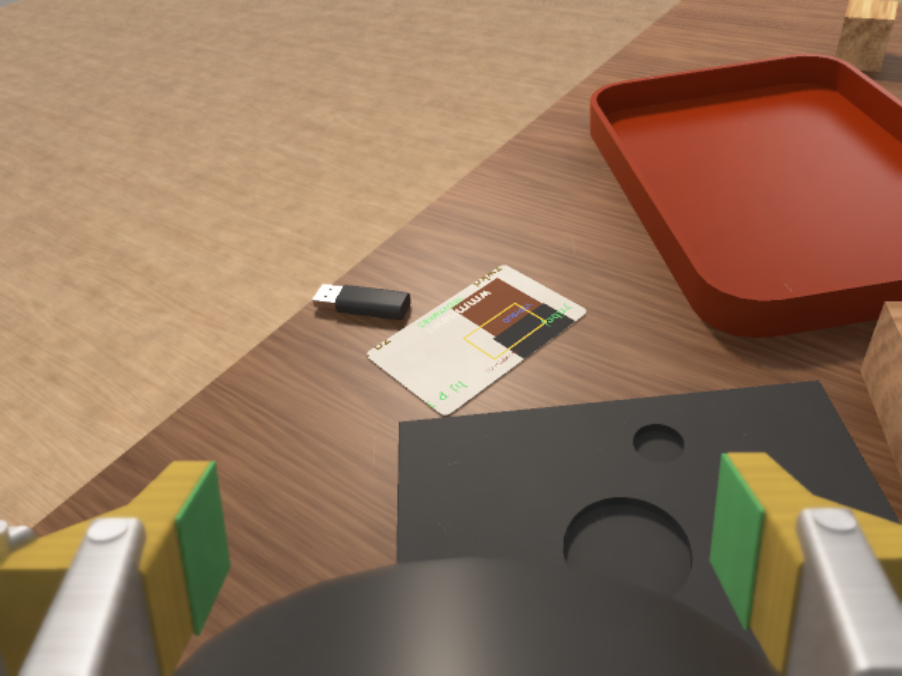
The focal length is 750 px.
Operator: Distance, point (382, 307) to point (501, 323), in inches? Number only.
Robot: 2.1
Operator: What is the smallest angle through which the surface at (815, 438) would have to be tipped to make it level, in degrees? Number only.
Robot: 0
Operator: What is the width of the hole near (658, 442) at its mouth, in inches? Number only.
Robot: 0.7
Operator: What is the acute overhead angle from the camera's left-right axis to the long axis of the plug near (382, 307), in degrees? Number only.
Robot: 17
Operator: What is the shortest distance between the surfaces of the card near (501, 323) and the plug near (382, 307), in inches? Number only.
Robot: 0.2
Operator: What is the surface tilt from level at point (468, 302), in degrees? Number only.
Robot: 0
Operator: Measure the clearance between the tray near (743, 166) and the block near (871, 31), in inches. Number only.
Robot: 1.2
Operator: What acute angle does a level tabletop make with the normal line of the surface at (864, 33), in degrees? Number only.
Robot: 0
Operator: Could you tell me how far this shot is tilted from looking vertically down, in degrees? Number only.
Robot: 48
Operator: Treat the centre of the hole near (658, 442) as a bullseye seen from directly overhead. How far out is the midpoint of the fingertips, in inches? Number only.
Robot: 4.6
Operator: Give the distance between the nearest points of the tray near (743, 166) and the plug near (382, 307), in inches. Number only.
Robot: 4.8
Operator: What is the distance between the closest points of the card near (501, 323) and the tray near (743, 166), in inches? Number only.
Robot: 1.8
